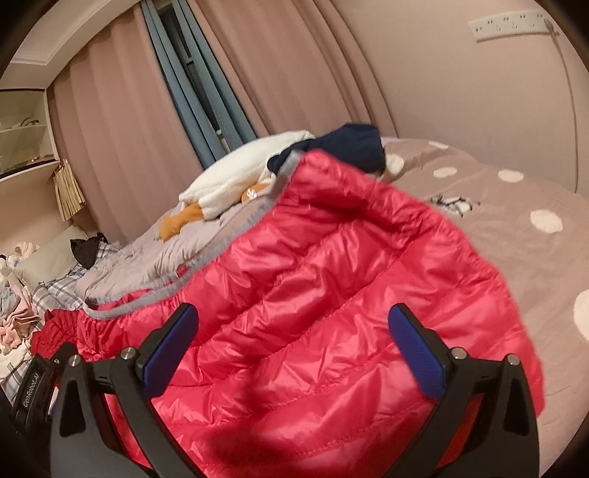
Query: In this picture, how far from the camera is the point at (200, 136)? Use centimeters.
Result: 114.8 cm
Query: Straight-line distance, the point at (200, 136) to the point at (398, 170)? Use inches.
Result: 43.8 in
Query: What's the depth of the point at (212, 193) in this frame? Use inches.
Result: 27.6 in
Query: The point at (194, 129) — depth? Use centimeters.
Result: 112.0 cm
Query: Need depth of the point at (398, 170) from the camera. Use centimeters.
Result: 53.1 cm
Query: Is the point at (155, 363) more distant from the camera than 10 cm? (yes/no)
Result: no
